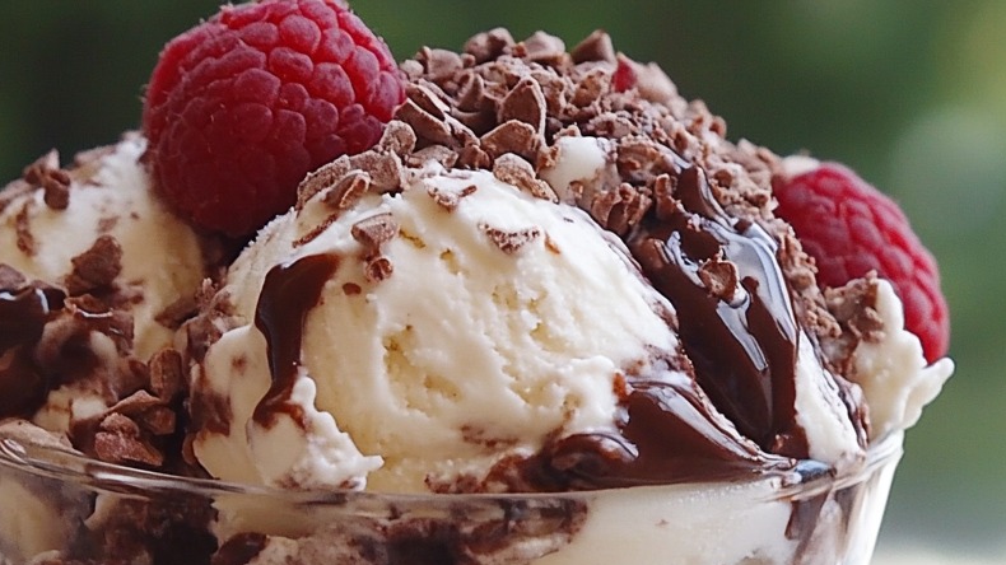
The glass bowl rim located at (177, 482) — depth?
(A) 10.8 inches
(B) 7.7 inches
(A) 10.8 inches
